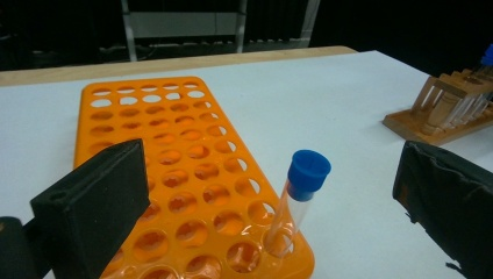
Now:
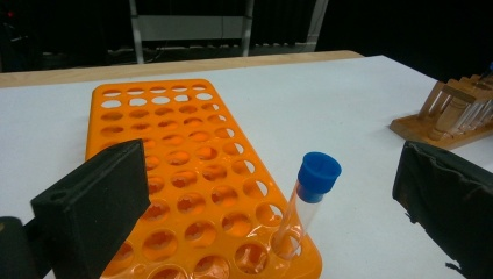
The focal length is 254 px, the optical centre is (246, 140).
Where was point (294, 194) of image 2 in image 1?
[285, 193]
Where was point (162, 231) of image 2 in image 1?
[153, 232]
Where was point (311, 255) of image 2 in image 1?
[303, 252]
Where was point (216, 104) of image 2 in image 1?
[208, 101]
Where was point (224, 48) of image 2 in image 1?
[218, 44]
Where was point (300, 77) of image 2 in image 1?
[294, 73]
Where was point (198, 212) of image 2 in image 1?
[190, 211]
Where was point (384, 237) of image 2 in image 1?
[377, 232]
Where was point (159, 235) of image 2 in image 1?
[151, 235]
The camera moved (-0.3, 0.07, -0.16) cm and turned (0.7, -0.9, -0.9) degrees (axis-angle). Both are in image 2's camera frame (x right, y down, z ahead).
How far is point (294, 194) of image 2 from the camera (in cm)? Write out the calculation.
In image 1: (285, 193)
Lens distortion: small
Corrected for the turn = (285, 193) rotated by (-0.7, 0.9, 0.9) degrees = (288, 197)
Parallax in x = 288 - 294 = -6 px, too small to triangulate
Depth by eye ≈ 11.9 cm
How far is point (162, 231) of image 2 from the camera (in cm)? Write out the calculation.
In image 1: (153, 232)
Lens distortion: small
Corrected for the turn = (153, 232) rotated by (-0.7, 0.9, 0.9) degrees = (156, 234)
Parallax in x = 156 - 162 = -6 px, too small to triangulate
Depth by eye ≈ 14.7 cm
